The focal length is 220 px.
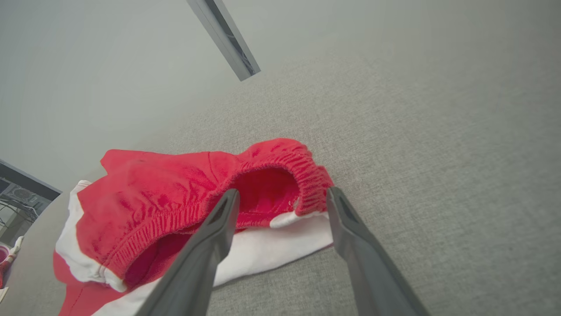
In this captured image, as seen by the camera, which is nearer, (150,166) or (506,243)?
(506,243)

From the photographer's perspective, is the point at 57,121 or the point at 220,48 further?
the point at 57,121

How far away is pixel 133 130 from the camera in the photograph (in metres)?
0.733

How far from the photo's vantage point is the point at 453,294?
9.2 cm

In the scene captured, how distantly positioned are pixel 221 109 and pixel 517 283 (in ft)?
1.057

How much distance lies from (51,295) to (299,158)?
32.4 centimetres

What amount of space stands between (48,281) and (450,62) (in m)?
0.480

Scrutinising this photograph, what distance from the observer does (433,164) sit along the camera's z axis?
0.126m

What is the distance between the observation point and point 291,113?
219 mm

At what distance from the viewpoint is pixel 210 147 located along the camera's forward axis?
24.9 cm

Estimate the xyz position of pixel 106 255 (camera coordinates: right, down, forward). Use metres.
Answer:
(-0.120, 0.055, 0.145)

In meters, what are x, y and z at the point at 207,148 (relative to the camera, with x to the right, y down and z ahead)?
(-0.086, -0.033, 0.251)

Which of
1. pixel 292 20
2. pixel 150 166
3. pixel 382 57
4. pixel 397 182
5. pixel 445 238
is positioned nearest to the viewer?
pixel 445 238

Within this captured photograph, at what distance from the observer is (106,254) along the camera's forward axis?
146 millimetres

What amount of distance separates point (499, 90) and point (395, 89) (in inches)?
2.57

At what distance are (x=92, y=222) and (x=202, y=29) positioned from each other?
1.830 ft

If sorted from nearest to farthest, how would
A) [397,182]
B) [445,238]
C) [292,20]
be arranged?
[445,238] → [397,182] → [292,20]

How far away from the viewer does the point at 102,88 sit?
62.0cm

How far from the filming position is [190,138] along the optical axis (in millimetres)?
292

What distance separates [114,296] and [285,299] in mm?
147

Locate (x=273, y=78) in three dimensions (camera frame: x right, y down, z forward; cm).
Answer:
(-0.9, -13.6, 29.8)

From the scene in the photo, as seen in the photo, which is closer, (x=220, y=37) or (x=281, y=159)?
(x=281, y=159)

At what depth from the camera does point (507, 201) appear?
100 millimetres
